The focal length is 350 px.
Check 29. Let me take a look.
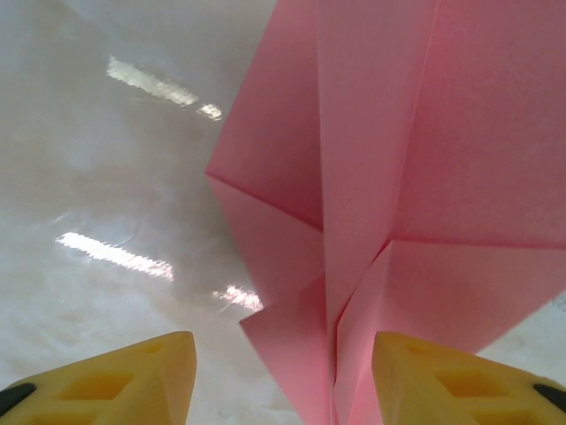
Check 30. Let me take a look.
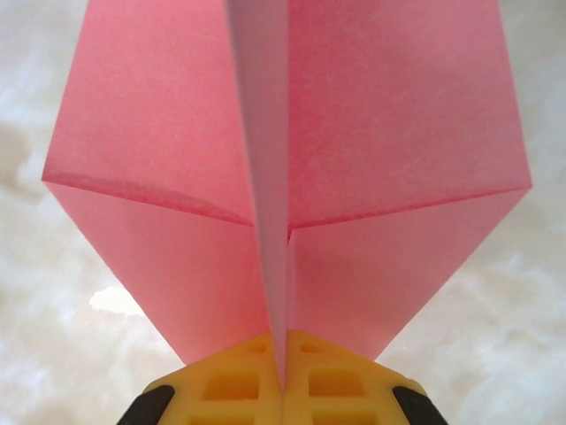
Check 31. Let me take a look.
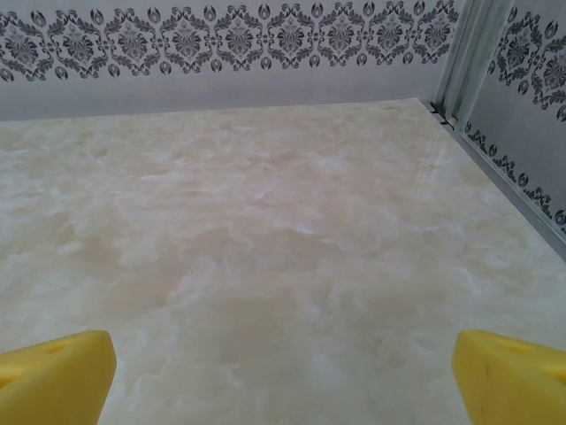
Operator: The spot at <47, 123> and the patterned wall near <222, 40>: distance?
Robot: 21.4 cm
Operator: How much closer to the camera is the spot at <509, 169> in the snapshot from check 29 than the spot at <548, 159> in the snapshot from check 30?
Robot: 2.3 cm
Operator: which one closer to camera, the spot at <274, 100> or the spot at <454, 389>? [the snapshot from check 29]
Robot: The spot at <454, 389>
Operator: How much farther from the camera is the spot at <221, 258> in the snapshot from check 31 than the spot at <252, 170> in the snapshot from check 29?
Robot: 13.6 cm
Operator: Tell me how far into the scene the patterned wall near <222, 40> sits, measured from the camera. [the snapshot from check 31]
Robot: 40.0 cm
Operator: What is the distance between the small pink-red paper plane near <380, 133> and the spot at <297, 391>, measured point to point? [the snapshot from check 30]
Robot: 7.5 cm
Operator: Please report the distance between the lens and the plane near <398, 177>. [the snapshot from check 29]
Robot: 10.5 cm
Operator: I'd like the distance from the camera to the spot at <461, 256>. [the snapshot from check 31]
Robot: 25.1 cm
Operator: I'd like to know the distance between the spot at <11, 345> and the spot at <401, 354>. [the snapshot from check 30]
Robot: 16.1 cm
